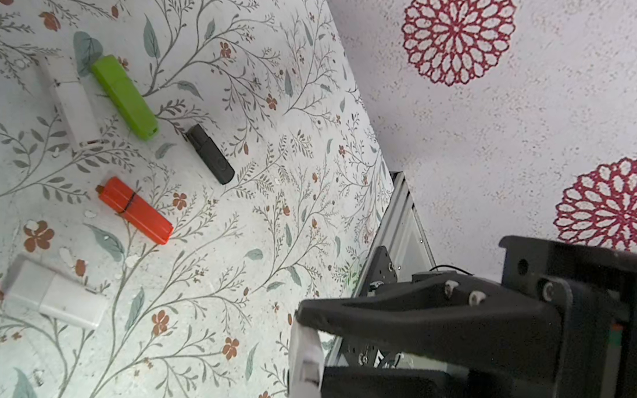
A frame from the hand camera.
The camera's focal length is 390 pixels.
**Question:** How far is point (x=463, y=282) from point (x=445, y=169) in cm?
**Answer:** 66.4 centimetres

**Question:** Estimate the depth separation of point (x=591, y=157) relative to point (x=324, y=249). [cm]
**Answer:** 20.9 centimetres

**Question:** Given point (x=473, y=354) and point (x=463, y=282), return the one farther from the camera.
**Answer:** Point (x=463, y=282)

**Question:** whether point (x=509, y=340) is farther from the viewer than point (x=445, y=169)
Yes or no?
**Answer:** No

